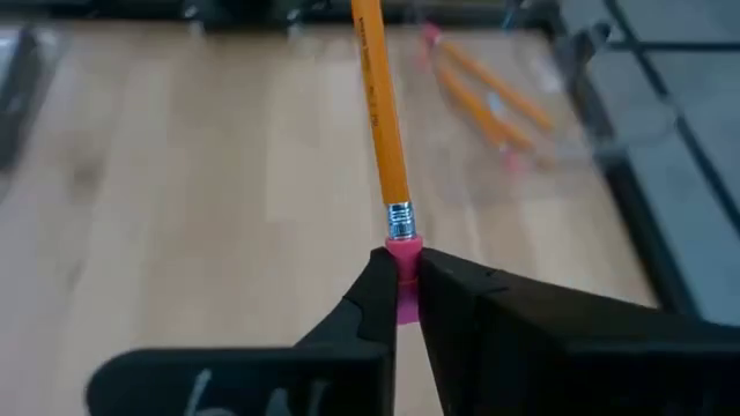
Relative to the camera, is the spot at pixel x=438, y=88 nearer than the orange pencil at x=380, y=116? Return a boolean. false
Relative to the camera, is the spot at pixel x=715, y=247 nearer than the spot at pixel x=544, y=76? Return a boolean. false
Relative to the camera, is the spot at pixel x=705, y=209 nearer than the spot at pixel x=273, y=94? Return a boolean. false
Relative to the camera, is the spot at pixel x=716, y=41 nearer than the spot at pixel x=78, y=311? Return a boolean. false
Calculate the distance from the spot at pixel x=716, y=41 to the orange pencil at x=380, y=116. The vector from the spot at pixel x=716, y=41 to the orange pencil at x=380, y=116 has a length of 273.9 centimeters.
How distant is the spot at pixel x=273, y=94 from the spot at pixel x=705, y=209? The distance from the spot at pixel x=705, y=209 to the spot at pixel x=273, y=94 is 163.8 centimeters.
